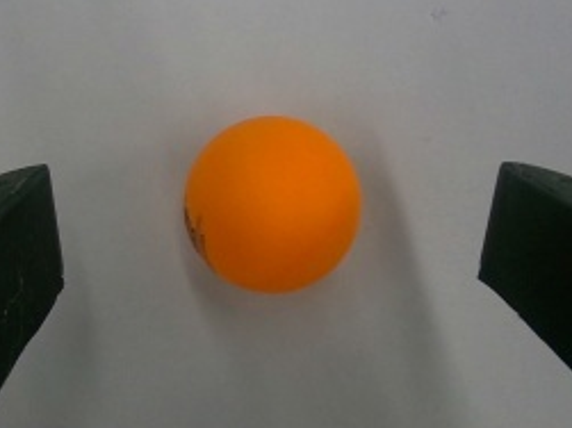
Find the depth of the small orange ball at x=272, y=203. Measure in cm. 9.8
Let me know the depth of the spot at x=140, y=367. Measure in cm. 13.1
What is the depth value of the spot at x=135, y=315? Measure in cm. 13.1
Guess how far the spot at x=561, y=108 is from the lens. Measure in cm. 14.3
Give me the direct distance from the spot at x=235, y=108 to the small orange ball at x=272, y=203. Measure in cm. 4.6
Roughly how far is the spot at x=140, y=367 from the spot at x=135, y=315 in the actual scene? Measure in cm. 1.4
depth from camera for the spot at x=153, y=415
Measure in cm. 13.1
Check whether the distance from the camera to the spot at x=235, y=108 exceeds 6 centimetres. yes
